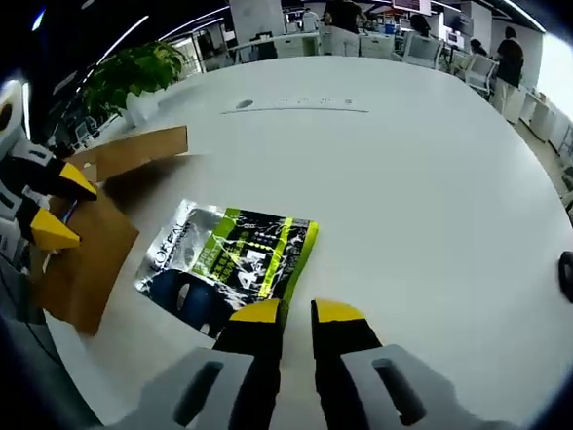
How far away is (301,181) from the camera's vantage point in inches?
8.37

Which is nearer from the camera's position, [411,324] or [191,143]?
[411,324]

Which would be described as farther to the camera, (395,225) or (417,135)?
(417,135)

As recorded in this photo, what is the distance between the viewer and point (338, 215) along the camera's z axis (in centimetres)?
18.0

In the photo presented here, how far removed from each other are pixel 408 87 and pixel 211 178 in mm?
489

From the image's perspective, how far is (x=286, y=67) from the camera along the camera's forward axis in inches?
21.99

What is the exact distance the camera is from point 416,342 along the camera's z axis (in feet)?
0.34

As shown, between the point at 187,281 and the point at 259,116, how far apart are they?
0.29 m

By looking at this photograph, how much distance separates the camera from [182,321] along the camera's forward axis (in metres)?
0.14

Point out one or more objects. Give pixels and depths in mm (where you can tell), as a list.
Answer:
- packet (227, 257): 169 mm
- table (422, 175): 191 mm
- shoe box (86, 253)

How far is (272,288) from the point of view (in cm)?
14.8

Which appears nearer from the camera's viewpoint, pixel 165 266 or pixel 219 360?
pixel 219 360

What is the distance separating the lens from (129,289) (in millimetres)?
164

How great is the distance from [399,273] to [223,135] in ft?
1.02

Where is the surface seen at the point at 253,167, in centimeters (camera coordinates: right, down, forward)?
(-4.0, -5.7, 24.1)

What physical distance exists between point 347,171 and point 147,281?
0.24 meters

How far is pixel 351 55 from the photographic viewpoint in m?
1.81

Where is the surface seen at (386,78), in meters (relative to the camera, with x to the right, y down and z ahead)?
(0.260, -0.361, 0.407)
